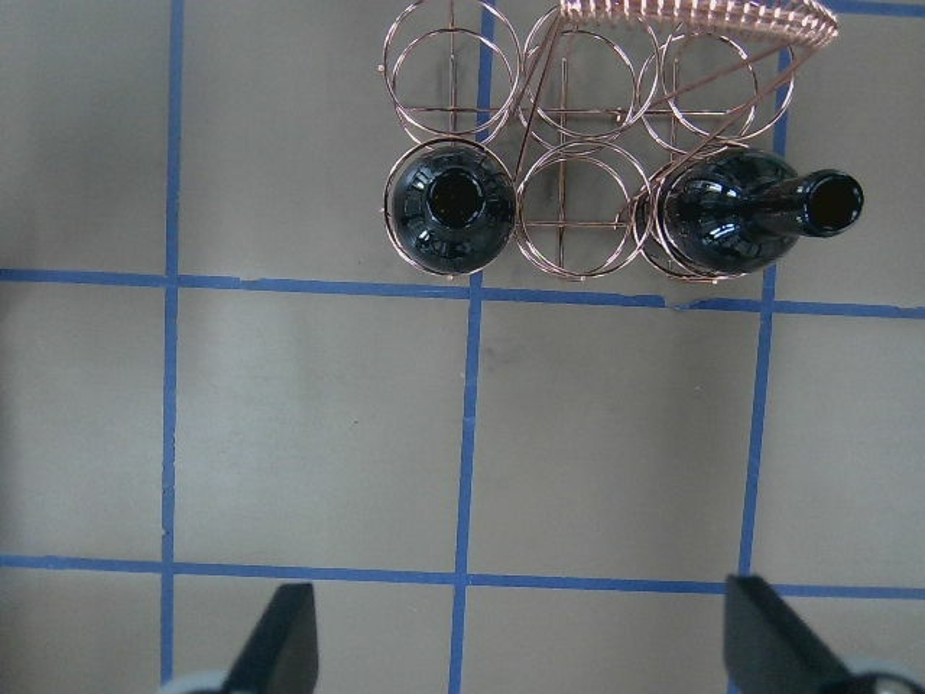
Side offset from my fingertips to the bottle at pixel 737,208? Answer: That's 13.1 cm to the right.
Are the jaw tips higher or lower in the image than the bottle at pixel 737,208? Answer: The jaw tips are lower in the image.
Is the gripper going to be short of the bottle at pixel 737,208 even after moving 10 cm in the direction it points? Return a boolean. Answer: True
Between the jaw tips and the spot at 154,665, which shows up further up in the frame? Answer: In the frame, the jaw tips appear further up.
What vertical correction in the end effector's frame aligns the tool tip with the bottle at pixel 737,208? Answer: The gripper should go 11.3 cm up.
